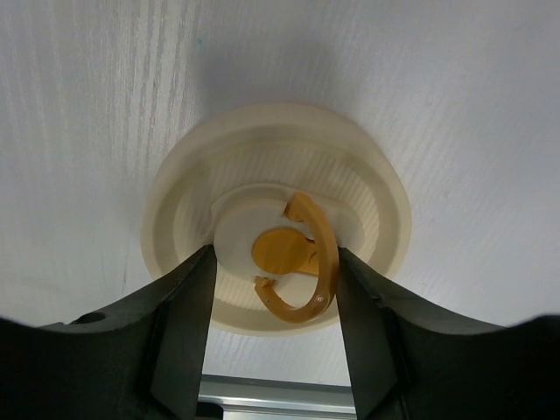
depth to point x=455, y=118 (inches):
5.5
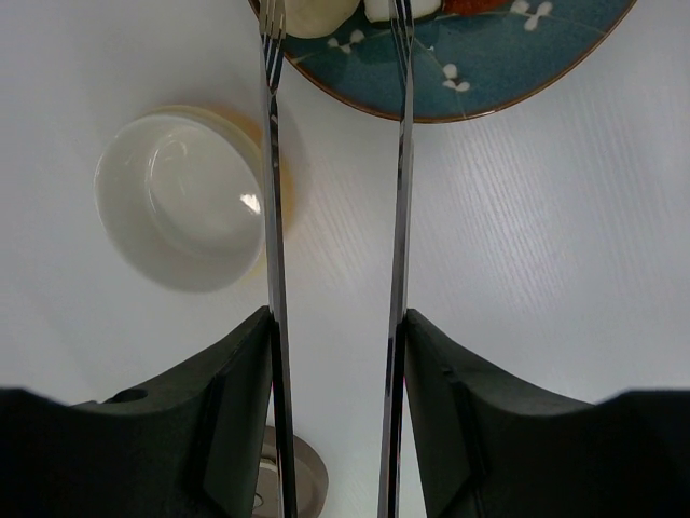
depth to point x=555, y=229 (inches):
10.7
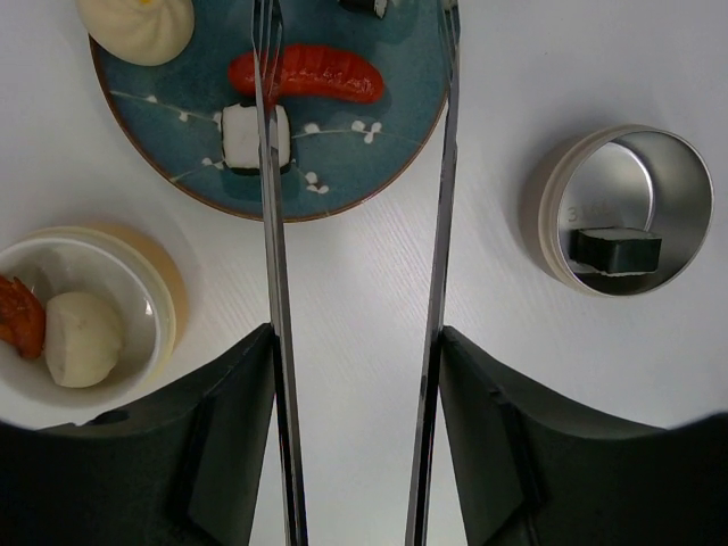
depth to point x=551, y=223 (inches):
11.2
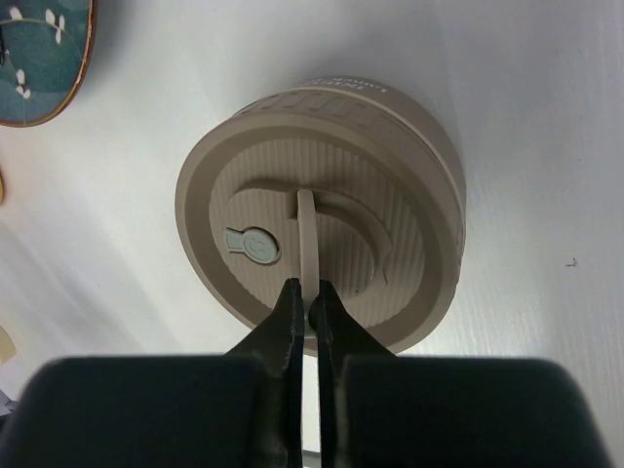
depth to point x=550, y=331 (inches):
7.8
